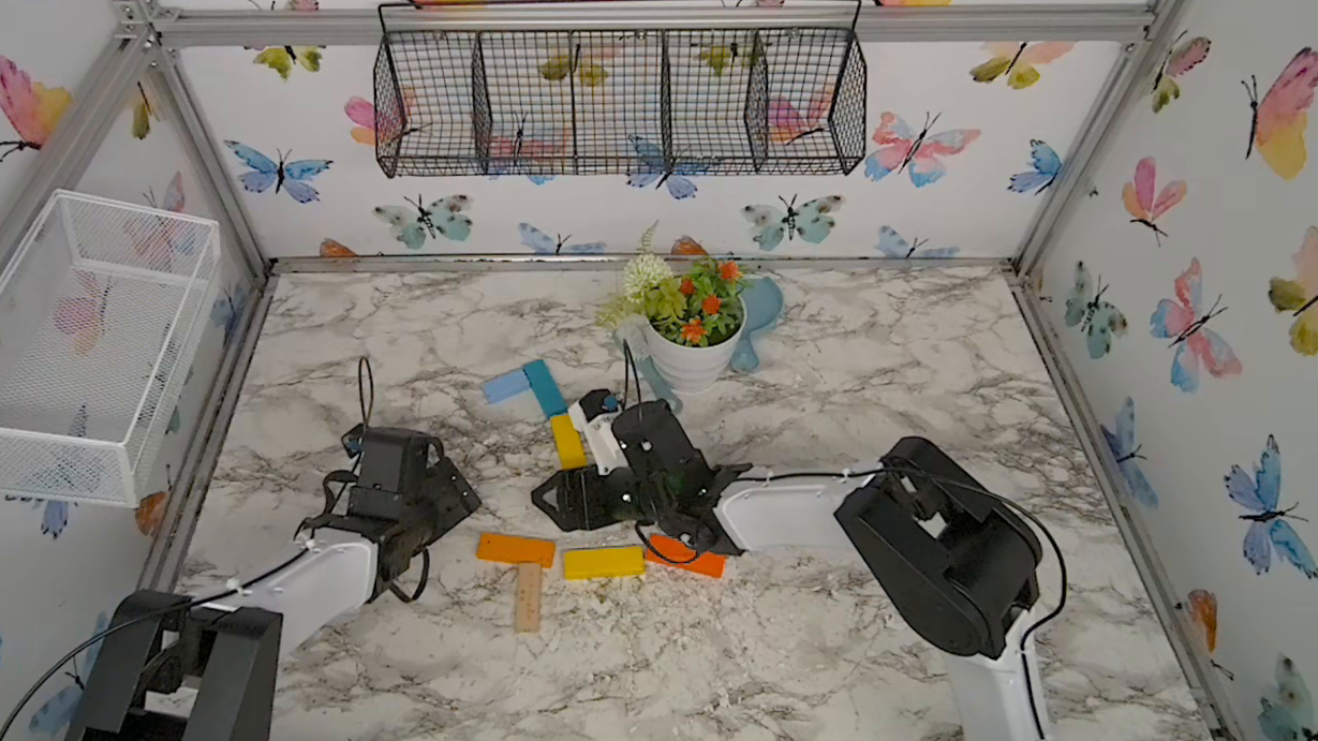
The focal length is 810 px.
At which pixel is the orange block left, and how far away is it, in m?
(489, 546), 0.938 m
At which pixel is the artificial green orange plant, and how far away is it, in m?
(701, 306), 0.984 m
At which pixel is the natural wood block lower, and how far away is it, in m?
(527, 613), 0.883 m
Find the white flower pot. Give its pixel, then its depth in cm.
(696, 368), 103.6 cm
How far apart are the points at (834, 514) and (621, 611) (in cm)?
40.6
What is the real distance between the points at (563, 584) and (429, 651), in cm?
16.1
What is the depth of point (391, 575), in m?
0.682
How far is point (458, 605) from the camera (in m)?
0.903
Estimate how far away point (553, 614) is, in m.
0.899
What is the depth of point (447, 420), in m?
1.063
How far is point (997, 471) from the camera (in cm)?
101.2
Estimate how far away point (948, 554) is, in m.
0.543
